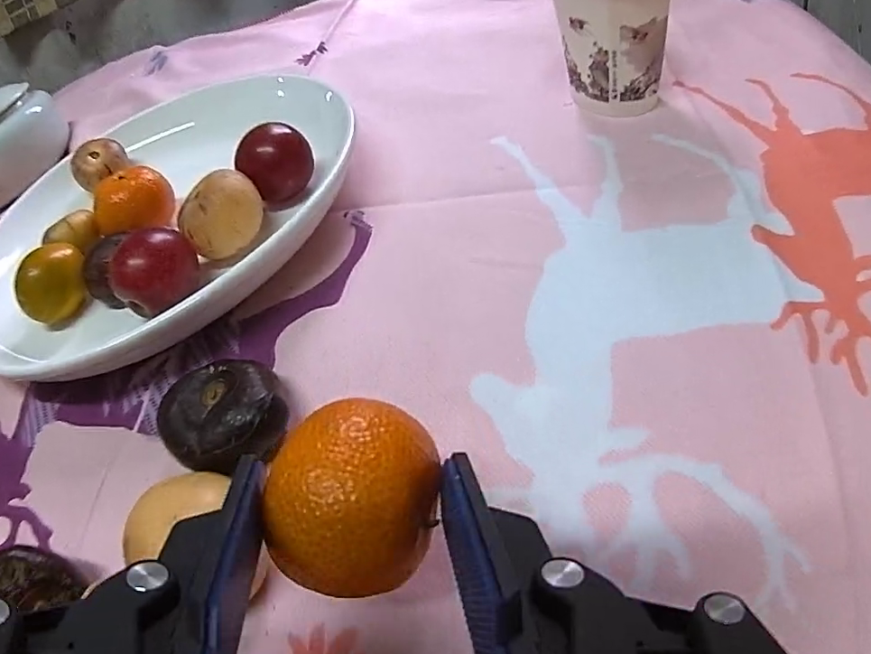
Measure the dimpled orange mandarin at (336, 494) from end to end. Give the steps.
Real size ≈ 3.5 cm
Opposite edges: (266, 482), (433, 512)
Size in pixels = √((433 - 266)² + (512 - 482)²) = 170 px
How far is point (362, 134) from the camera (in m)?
0.313
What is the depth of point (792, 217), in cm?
17.6
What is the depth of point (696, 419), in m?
0.147
